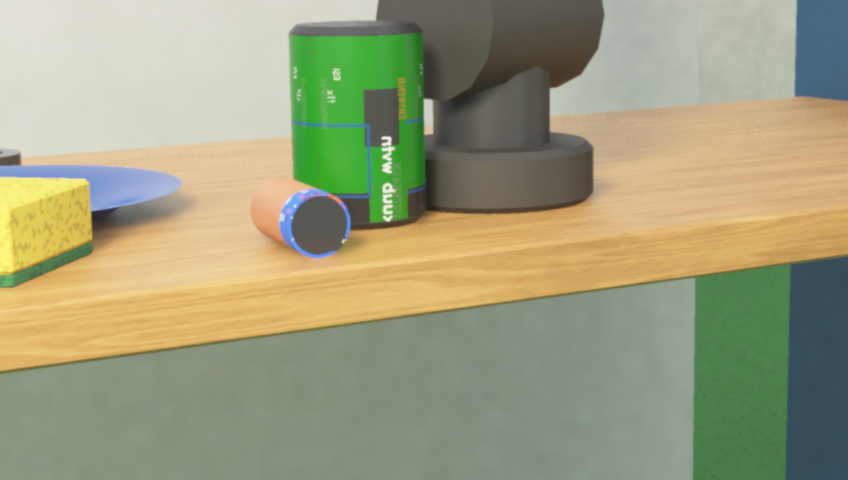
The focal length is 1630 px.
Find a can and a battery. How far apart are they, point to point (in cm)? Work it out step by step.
Can: at (360, 117), depth ≈ 87.2 cm
Battery: at (300, 217), depth ≈ 80.4 cm
Difference across the image ≈ 6.1 cm
Depth difference = 87.2 − 80.4 = 6.8 cm
Straight-line distance = √(difference across the image² + depth difference²) = √(6.1² + 6.8²) = 9.1 cm
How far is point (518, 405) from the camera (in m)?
1.695
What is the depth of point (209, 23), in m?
1.473
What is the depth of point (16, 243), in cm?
75.4
